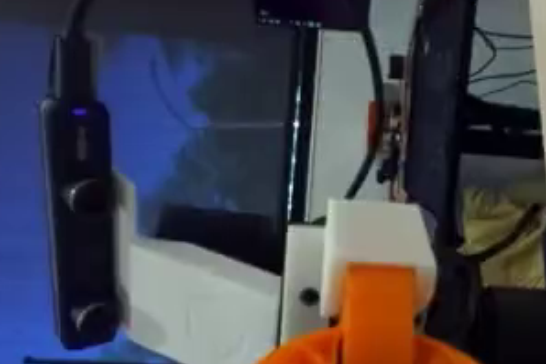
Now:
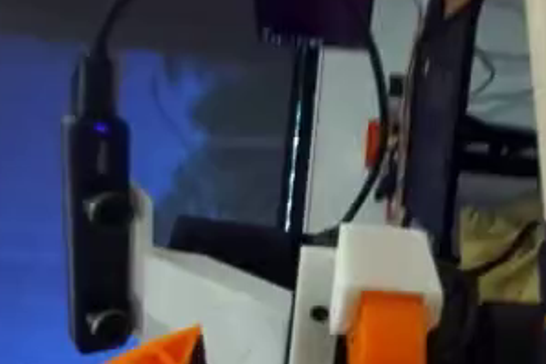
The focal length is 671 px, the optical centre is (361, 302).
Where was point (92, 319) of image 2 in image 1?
[77, 313]
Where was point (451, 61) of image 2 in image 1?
[451, 42]
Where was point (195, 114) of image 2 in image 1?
[195, 98]
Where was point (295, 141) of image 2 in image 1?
[295, 124]
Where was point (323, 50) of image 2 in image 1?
[322, 32]
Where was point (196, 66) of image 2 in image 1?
[196, 50]
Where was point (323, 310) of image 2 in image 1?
[313, 292]
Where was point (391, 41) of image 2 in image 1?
[391, 21]
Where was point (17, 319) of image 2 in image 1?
[20, 308]
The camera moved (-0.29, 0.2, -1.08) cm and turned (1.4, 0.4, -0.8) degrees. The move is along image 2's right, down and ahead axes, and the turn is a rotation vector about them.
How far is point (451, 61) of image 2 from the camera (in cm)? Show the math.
Match in image 1: (451, 42)
Lens distortion: small
Corrected for the turn = (451, 42) rotated by (-1.4, -0.4, 0.8) degrees = (449, 62)
Parallax in x = 449 - 451 = -2 px, too small to triangulate
Estimated depth ≈ 90.1 cm
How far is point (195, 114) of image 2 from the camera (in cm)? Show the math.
Match in image 1: (195, 98)
Lens distortion: small
Corrected for the turn = (195, 98) rotated by (-1.4, -0.4, 0.8) degrees = (194, 113)
Parallax in x = 194 - 195 = -1 px, too small to triangulate
Estimated depth ≈ 244.7 cm
